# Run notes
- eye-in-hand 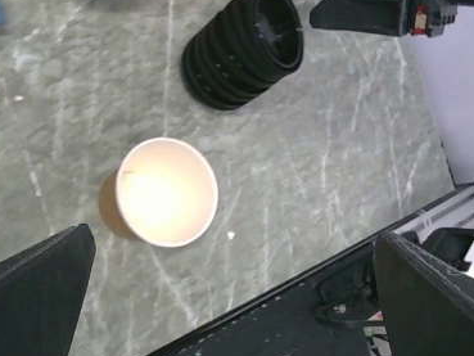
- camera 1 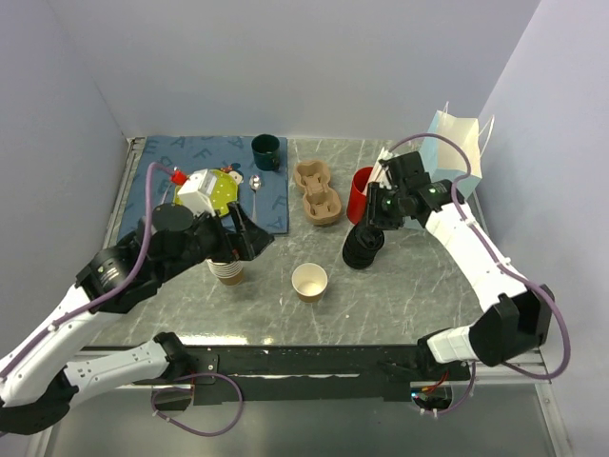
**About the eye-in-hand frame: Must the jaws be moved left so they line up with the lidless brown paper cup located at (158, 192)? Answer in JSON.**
{"value": true}

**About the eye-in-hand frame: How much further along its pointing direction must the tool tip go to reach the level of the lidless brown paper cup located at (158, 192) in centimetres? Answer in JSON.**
{"value_cm": 21.0}

